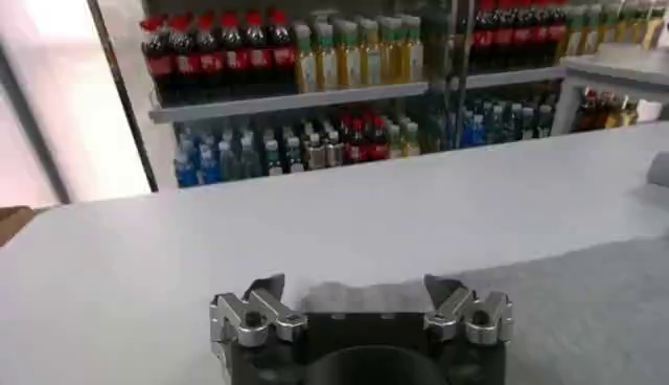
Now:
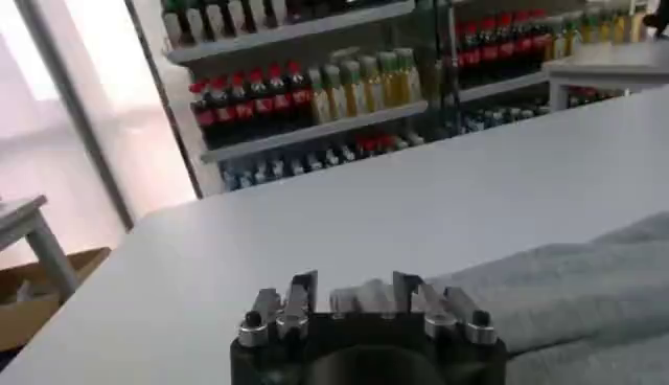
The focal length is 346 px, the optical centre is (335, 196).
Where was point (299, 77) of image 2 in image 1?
[283, 32]
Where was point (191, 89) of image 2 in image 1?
[144, 25]
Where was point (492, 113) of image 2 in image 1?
[492, 106]
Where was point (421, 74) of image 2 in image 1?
[426, 50]
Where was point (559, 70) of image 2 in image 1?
[577, 69]
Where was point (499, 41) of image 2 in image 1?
[514, 25]
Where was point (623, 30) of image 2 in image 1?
[638, 34]
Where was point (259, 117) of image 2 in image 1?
[229, 74]
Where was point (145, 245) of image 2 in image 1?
[22, 286]
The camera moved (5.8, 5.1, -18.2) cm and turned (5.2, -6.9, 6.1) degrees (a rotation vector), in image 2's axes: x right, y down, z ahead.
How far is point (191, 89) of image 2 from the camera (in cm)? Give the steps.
Match in image 1: (144, 25)
Lens distortion: small
Corrected for the turn = (144, 25) rotated by (-5.2, 6.9, -6.1) degrees = (187, 88)
Disparity in x = 187 − 191 = -4 px, too small to triangulate
Depth ≈ 122.2 cm
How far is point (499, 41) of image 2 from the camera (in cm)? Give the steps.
Match in image 1: (514, 25)
Lens distortion: small
Corrected for the turn = (514, 25) rotated by (-5.2, 6.9, -6.1) degrees = (542, 32)
Disparity in x = 542 − 499 = 43 px
Pixels from centre = 542 − 335 = 207 px
Depth = (focal length × move right − pixels from centre × move ahead) / disparity = (346 × 5.8 − 207 × (-18.2)) / 43 = (2006.8 − (-3767.4)) / 43 = 5774.2 / 43 = 134.3 cm
